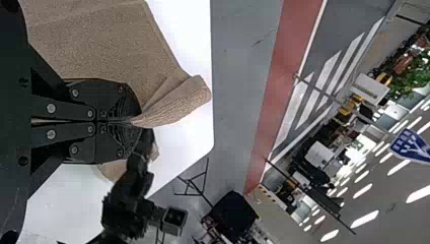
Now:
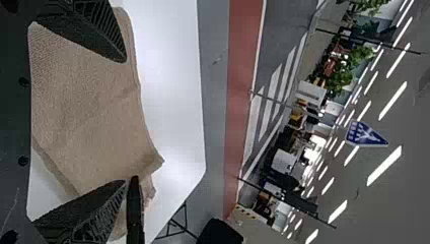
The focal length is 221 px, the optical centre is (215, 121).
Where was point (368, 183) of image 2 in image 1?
[408, 200]
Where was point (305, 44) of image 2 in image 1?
[378, 31]
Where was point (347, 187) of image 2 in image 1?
[383, 198]
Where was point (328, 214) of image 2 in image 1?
[353, 218]
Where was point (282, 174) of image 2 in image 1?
[314, 167]
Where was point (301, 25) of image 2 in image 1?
[379, 8]
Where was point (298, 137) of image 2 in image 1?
[342, 134]
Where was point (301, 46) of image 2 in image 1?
[372, 33]
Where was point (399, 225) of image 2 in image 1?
out of view
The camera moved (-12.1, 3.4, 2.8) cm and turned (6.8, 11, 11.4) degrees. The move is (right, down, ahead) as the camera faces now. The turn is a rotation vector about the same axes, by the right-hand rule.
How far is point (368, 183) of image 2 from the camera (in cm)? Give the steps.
In image 1: (408, 200)
Lens distortion: small
Corrected for the turn = (408, 200) rotated by (-6.8, -11, -11.4) degrees = (361, 185)
Parallax in x = 361 − 368 = -7 px, too small to triangulate
Depth by eye ≈ 476.7 cm
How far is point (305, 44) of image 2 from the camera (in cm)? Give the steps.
In image 1: (378, 31)
Lens distortion: small
Corrected for the turn = (378, 31) rotated by (-6.8, -11, -11.4) degrees = (300, 46)
Parallax in x = 300 − 305 = -5 px, too small to triangulate
Depth by eye ≈ 618.3 cm
